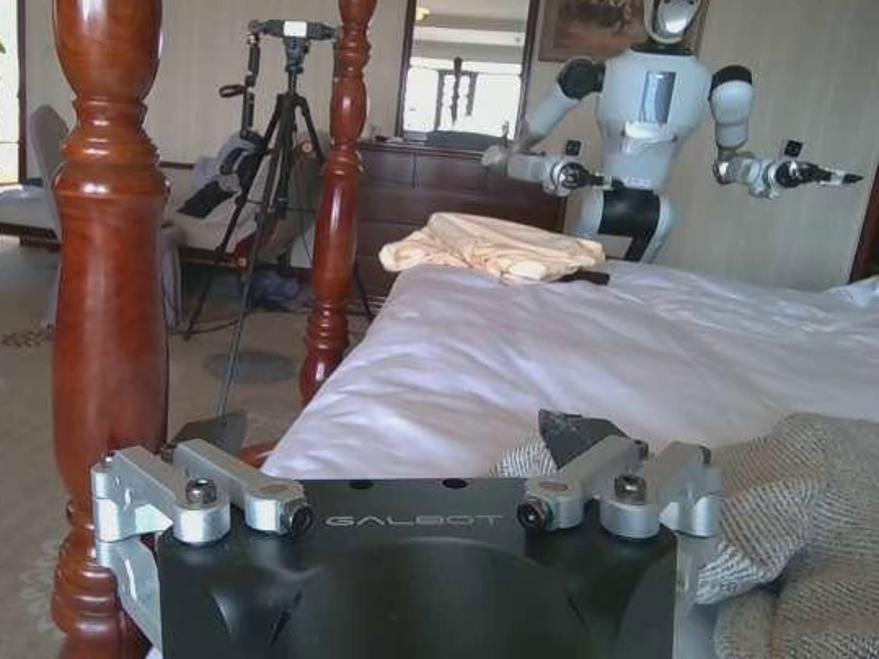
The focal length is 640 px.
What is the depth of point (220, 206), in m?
3.367
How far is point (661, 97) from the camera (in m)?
1.753
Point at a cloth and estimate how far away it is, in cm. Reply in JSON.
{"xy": [511, 252], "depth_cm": 141.6}
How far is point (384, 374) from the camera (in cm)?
72.4
